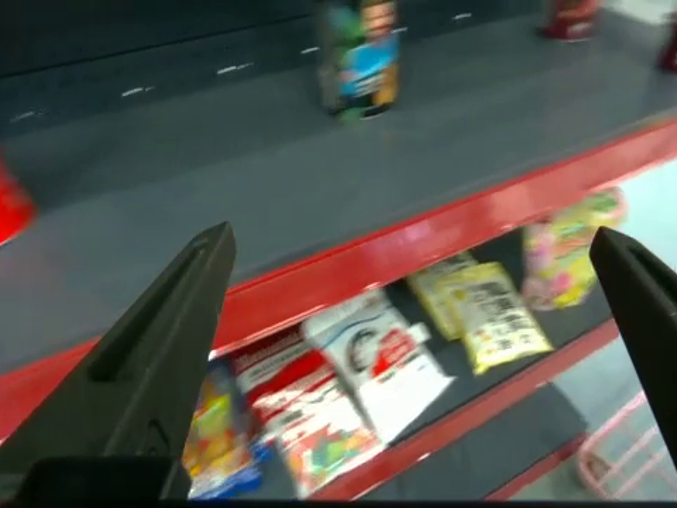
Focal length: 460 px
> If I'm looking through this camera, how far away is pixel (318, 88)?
Approximately 50.4cm.
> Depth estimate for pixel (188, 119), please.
Approximately 47.7cm.
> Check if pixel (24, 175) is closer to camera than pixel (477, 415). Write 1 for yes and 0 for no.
1
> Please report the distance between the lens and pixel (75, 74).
Approximately 47.5cm.
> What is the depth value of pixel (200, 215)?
Approximately 35.8cm.
